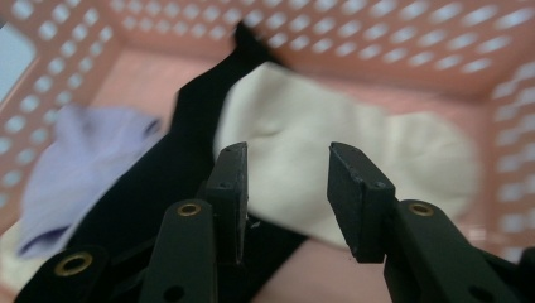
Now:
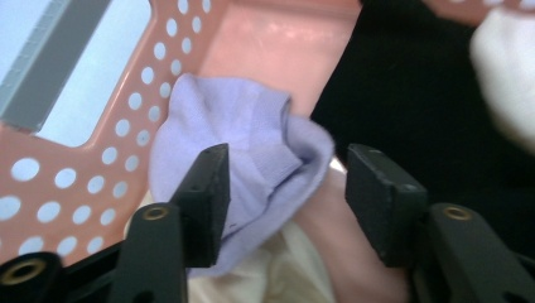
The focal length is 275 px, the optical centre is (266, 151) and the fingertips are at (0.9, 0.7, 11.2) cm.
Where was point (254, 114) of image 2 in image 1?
[124, 133]
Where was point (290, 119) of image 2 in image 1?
[154, 135]
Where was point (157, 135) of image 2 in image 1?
[42, 155]
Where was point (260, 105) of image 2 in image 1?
[130, 126]
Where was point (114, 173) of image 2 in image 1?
out of view
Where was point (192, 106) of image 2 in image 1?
[73, 129]
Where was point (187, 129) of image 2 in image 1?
[66, 148]
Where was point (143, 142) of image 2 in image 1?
[25, 160]
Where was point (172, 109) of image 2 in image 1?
[57, 132]
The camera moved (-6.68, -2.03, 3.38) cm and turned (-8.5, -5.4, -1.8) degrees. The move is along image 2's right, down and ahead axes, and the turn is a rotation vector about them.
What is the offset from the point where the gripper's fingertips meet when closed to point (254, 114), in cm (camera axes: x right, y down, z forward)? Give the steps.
Same point in image 1: (124, 133)
Lens distortion: small
Corrected for the turn = (124, 133) rotated by (8.5, 5.4, 1.8) degrees = (154, 89)
Parallax in x = 154 − 254 = -100 px
Pixels from centre = 154 − 266 = -112 px
Depth = (focal length × move right − pixels from centre × move ahead) ÷ parallax = (275 × (-6.68) − (-112) × 3.38) ÷ (-100) = (-1837 − (-378.56)) ÷ (-100) = -1458.44 ÷ (-100) = 14.6 cm
Right of the camera = (x − centre x) × depth ÷ focal length = (254 − 266) × 14.6 ÷ 275 = -0.6 cm
Down from the camera = (y − centre y) × depth ÷ focal length = (114 − 151) × 14.6 ÷ 275 = -2.0 cm
From the fingertips = (right, down, depth) − fingertips = (-0.6, -2.0, 14.6) − (0.9, 0.7, 11.2) = (-1.5, -2.7, 3.4) cm
Between the fingers? no
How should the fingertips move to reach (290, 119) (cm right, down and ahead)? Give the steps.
Same point in image 1: (154, 135)
Lens distortion: small
Corrected for the turn = (154, 135) rotated by (8.5, 5.4, 1.8) degrees = (182, 92)
Parallax in x = 182 − 290 = -108 px
Pixels from centre = 182 − 266 = -84 px
Depth = (focal length × move right − pixels from centre × move ahead) ÷ parallax = (275 × (-6.68) − (-84) × 3.38) ÷ (-108) = (-1837 − (-283.92)) ÷ (-108) = -1553.08 ÷ (-108) = 14.4 cm
Right of the camera = (x − centre x) × depth ÷ focal length = (290 − 266) × 14.4 ÷ 275 = 1.3 cm
Down from the camera = (y − centre y) × depth ÷ focal length = (119 − 151) × 14.4 ÷ 275 = -1.7 cm
From the fingertips = (right, down, depth) − fingertips = (1.3, -1.7, 14.4) − (0.9, 0.7, 11.2) = (0.4, -2.4, 3.2) cm
Between the fingers? no
